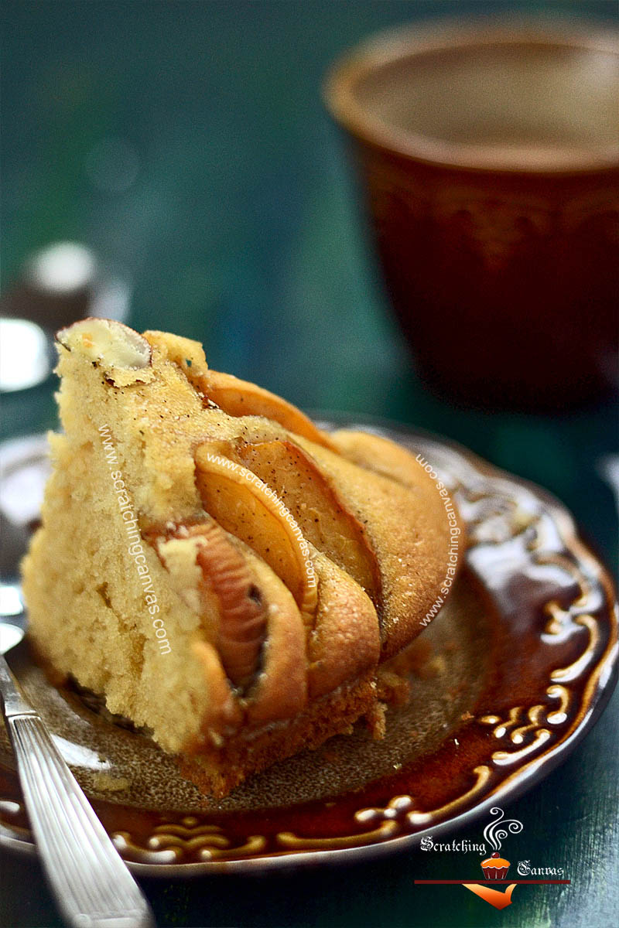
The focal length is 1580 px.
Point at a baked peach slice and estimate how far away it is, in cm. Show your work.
Position in the image: (237, 625)
Edges: (195, 524), (280, 718)
Size in the image = sqrt((280 - 195)**2 + (718 - 524)**2) = 212 px
True size ~ 4.1 cm
Depth = focal length * true size / size in the image = 1580 * 4.1 / 212 = 30.6 cm
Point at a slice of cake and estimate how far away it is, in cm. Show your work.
Position in the image: (224, 557)
Edges: (56, 338), (376, 728)
Size in the image = sqrt((376 - 56)**2 + (728 - 338)**2) = 504 px
True size ~ 10.4 cm
Depth = focal length * true size / size in the image = 1580 * 10.4 / 504 = 32.6 cm
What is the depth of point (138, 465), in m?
0.32
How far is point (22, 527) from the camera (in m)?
0.39
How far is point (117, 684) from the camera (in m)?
0.34
